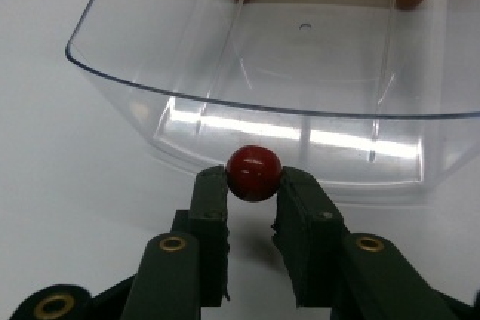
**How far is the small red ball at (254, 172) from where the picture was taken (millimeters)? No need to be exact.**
89

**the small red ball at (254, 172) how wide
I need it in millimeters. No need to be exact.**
15

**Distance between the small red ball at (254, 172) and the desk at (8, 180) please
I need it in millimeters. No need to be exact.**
132

